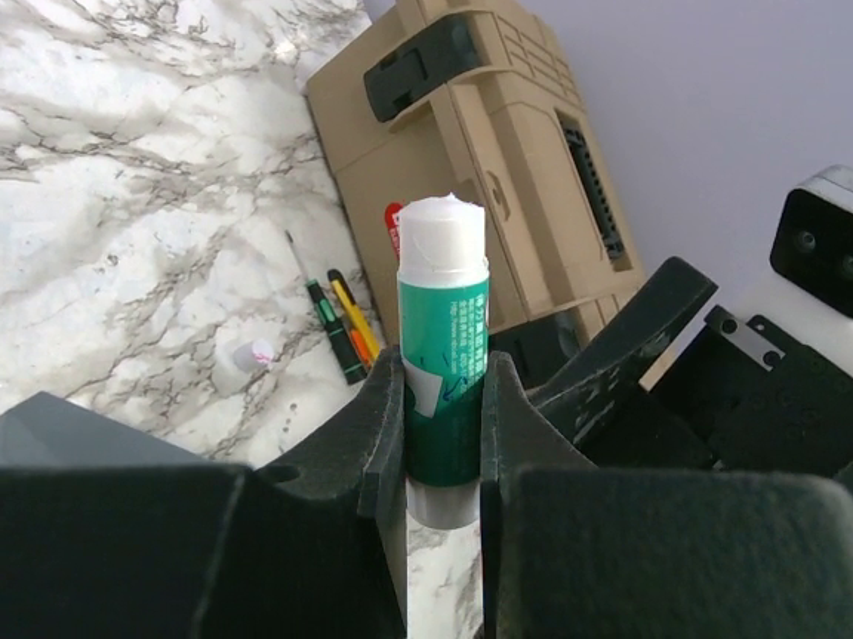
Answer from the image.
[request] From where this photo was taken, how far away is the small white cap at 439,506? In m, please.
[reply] 0.129
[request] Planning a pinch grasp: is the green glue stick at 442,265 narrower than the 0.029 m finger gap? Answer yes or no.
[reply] yes
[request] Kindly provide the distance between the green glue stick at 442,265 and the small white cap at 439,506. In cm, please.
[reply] 5.5
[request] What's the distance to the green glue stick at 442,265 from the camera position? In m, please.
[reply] 0.115
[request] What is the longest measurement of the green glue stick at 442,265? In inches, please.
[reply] 2.9
